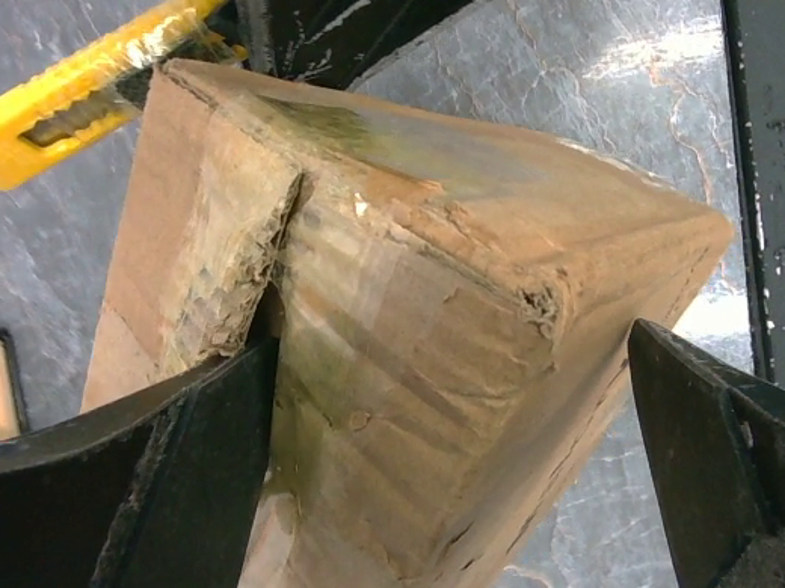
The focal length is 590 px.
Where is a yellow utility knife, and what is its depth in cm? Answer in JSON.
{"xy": [55, 115], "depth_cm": 14.0}
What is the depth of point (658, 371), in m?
0.128
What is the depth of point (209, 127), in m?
0.117
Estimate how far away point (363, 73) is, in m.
0.166
